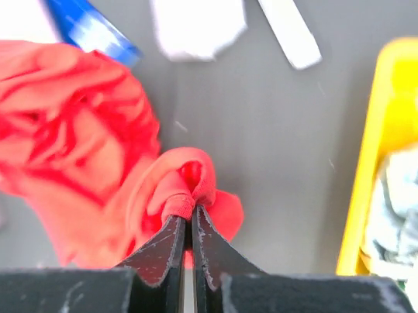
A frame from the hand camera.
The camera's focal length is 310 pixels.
Along the viewing direction, how far away is the spot at pixel <44, 121>? No need to be exact.

Around 11 in

how far away is the cloth located at <66, 136> from the camera in this shot
No need to be exact.

Around 12 in

Is the spot at pixel <379, 8> further back in the scene than the spot at pixel <195, 215>? Write 1 for yes and 0 for no.

1

Depth to the spot at pixel <261, 69>, please. No need to be exact.

Around 15 in

Give the depth of the spot at pixel <341, 95> relative to the camera. No need to be exact.

Around 13 in

